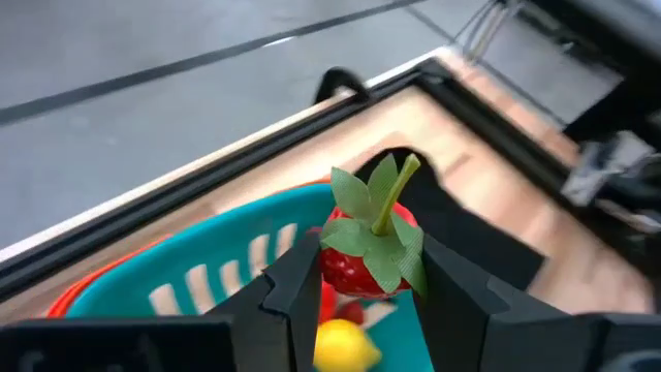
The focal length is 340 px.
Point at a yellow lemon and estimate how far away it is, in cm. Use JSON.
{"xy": [347, 352], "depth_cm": 25.4}
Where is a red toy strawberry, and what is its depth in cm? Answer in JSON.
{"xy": [373, 269], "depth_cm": 8.7}
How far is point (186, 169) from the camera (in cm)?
33.4
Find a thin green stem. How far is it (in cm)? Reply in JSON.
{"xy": [382, 225], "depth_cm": 9.4}
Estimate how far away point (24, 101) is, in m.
1.295
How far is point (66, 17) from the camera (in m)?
1.597
